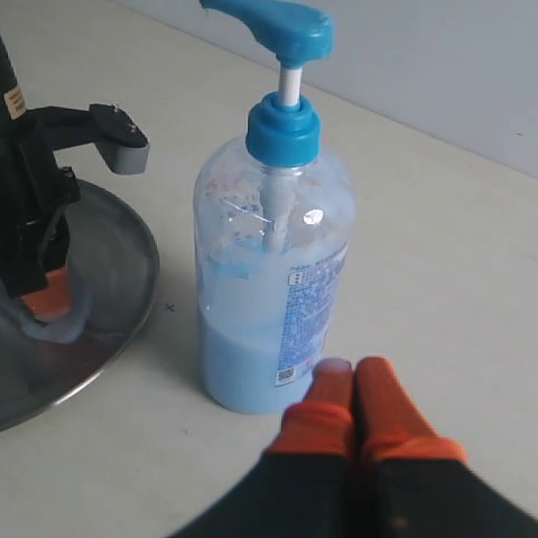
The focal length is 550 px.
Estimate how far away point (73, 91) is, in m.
0.608
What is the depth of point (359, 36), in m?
0.627
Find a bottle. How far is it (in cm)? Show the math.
Location: (275, 207)
Edge pixels: (194, 206), (354, 206)
Apparent size = 354 - 194 = 160 px
True size ~ 8.2 cm
Depth = focal length * true size / apparent size = 550 * 8.2 / 160 = 28.2 cm
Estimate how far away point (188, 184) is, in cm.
53.1
